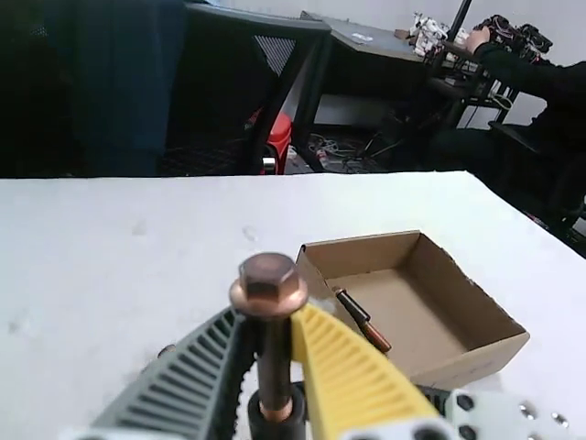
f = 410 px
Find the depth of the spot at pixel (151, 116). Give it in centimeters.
62.7 centimetres.

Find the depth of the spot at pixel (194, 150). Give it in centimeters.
84.0 centimetres.

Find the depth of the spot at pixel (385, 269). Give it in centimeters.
55.3 centimetres.

